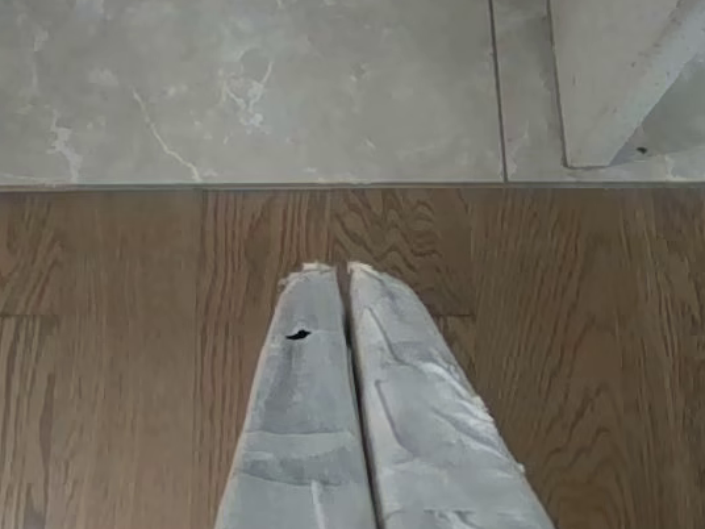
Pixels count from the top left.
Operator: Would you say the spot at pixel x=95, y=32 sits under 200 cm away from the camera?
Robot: Yes.
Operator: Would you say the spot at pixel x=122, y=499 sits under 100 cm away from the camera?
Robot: Yes.
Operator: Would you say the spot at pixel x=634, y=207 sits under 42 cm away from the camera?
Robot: No.
